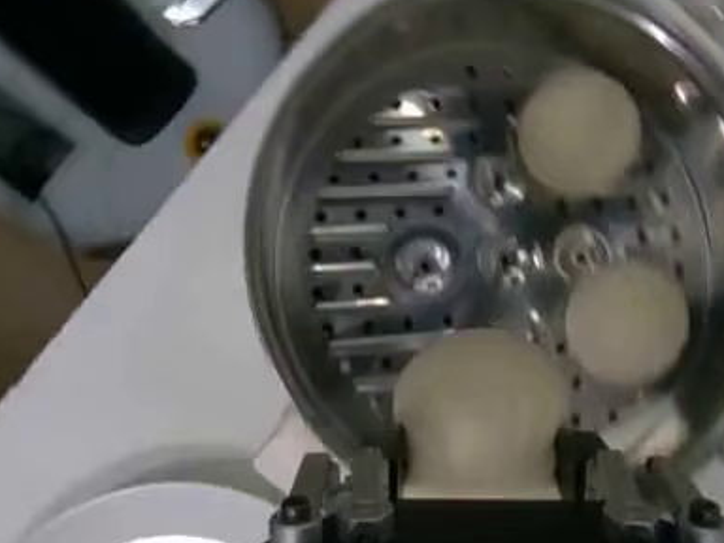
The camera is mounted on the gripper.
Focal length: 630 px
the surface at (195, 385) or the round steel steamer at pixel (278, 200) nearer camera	round steel steamer at pixel (278, 200)
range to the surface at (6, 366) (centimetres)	129
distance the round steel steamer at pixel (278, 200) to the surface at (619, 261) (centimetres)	21
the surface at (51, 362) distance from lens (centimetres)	52
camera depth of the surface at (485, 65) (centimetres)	40
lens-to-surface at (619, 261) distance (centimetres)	37
